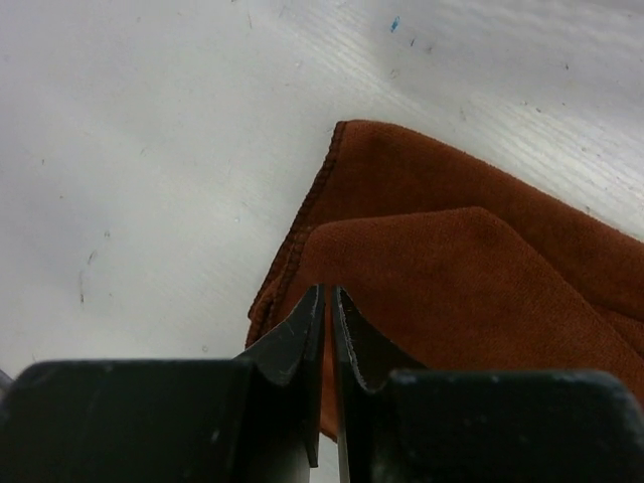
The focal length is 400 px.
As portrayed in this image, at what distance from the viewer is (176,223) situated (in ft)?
0.734

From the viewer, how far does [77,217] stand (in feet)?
0.806

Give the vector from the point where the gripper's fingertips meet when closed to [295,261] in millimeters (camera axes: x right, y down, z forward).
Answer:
(-14, -12, 28)

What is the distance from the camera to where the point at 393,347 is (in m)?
0.089

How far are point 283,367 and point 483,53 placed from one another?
0.148m

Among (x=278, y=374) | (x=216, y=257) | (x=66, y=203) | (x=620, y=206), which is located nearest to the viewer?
(x=278, y=374)

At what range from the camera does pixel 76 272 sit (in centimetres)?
25.8

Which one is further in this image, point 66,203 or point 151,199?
point 66,203

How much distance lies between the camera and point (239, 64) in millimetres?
190

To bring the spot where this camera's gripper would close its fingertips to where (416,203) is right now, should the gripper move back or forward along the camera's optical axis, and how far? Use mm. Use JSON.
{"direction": "forward", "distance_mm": 25}

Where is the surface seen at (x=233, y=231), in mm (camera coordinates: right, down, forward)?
(-52, -9, 214)

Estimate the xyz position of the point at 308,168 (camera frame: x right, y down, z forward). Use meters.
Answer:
(-0.011, -0.038, 0.192)

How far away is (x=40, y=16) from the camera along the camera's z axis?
8.56 inches

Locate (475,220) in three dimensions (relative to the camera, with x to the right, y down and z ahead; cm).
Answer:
(5.9, -1.1, 16.1)

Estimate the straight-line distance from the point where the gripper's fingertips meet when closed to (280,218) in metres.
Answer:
0.068

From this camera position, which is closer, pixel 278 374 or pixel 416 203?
pixel 278 374

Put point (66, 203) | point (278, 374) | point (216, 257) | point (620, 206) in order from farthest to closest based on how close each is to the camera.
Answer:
point (66, 203)
point (216, 257)
point (620, 206)
point (278, 374)

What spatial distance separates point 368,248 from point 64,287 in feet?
0.718

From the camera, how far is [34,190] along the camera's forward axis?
251mm

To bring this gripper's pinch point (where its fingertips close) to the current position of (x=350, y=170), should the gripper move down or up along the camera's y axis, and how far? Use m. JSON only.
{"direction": "up", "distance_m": 0.053}

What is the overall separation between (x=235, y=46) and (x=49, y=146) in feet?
0.458

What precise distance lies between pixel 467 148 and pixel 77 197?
0.226 metres

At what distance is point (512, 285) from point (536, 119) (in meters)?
0.068

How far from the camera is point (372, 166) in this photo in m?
0.175

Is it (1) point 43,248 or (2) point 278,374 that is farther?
(1) point 43,248

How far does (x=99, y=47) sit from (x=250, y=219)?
0.125 meters

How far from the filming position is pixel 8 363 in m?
0.305
